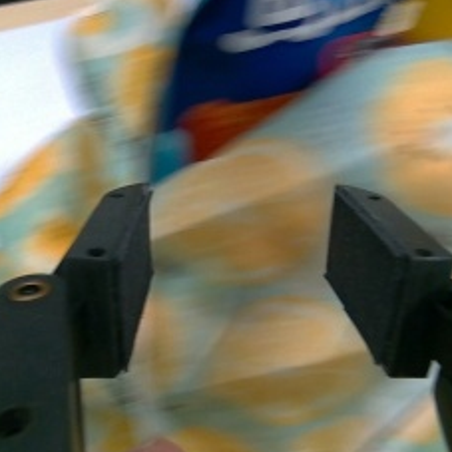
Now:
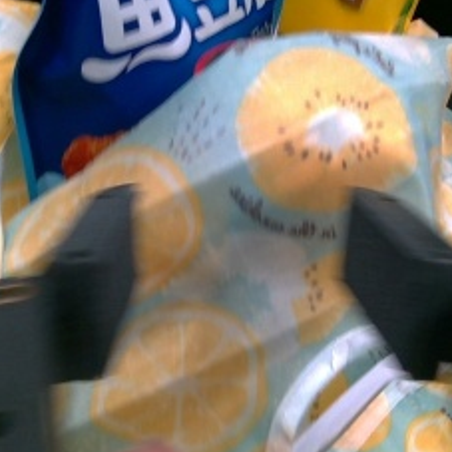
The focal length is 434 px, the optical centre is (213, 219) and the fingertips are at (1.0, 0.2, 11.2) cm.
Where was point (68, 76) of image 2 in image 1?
[204, 44]
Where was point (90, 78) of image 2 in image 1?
[224, 49]
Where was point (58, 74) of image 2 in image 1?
[196, 42]
